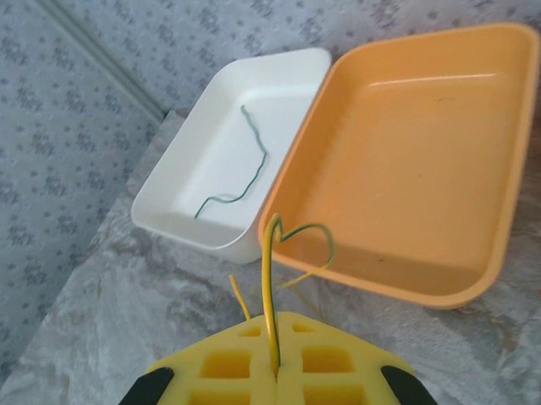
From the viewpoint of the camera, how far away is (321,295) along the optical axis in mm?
396

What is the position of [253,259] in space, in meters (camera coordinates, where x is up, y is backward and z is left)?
(-0.077, -0.454, 0.023)

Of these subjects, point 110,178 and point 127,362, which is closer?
point 127,362

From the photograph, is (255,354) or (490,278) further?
(490,278)

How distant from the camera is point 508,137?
1.228ft

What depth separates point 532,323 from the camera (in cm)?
29.0

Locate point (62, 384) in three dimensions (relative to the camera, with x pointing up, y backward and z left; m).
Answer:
(-0.285, -0.519, 0.325)

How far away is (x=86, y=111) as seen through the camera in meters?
0.74

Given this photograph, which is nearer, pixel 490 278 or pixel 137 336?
pixel 490 278

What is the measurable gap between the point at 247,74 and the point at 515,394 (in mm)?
602

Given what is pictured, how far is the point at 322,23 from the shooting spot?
0.51 m

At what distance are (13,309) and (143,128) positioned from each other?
484 millimetres

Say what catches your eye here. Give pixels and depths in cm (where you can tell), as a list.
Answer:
- single dark green cable [257, 174]
- white tray [169, 213]: 58.8 cm
- orange tray [366, 279]
- yellow-green cable [266, 275]

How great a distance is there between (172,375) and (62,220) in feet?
2.55

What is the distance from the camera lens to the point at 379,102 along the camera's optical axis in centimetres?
50.4

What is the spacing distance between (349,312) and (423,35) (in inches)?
14.49

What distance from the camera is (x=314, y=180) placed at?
0.47m

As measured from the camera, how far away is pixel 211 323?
0.45 m
